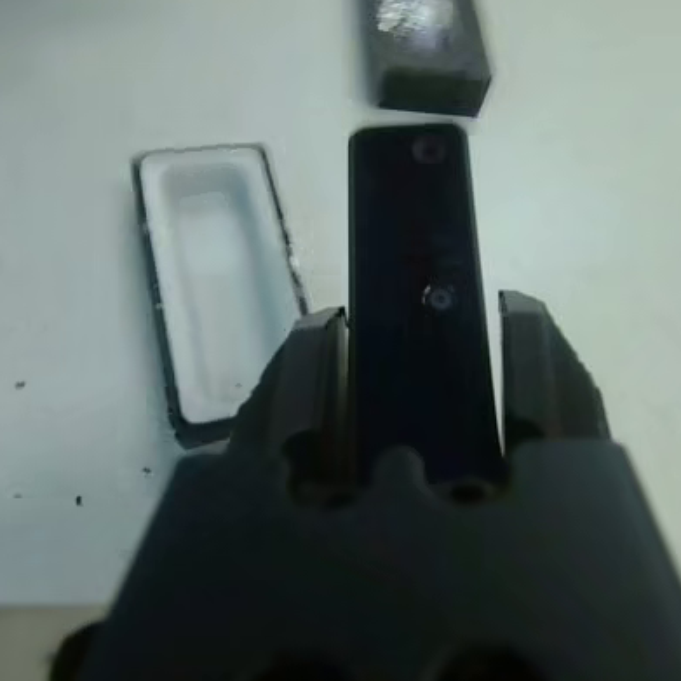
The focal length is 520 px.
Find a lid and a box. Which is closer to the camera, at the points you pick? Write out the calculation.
Lid: pixel (424, 9), depth: about 24.8 cm
Box: pixel (211, 277), depth: about 19.4 cm
Compare the depths: 19.4 < 24.8
Closer: box
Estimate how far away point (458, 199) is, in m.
0.11
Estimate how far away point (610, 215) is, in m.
0.26
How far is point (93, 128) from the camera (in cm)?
21.4
